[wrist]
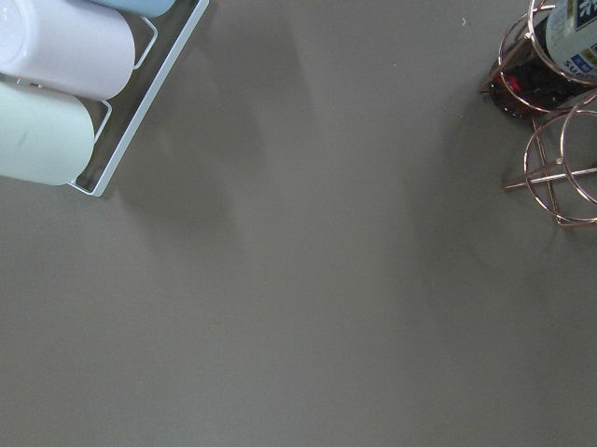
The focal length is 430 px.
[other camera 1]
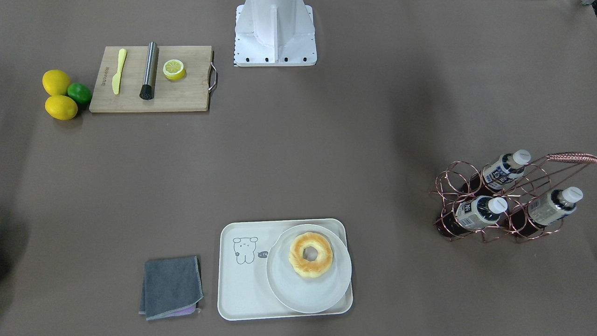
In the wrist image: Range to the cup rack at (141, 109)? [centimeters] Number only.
42.7
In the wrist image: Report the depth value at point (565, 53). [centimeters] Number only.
28.2
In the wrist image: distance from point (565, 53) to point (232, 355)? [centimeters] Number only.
35.5
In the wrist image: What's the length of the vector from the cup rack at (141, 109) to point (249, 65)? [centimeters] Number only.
11.5
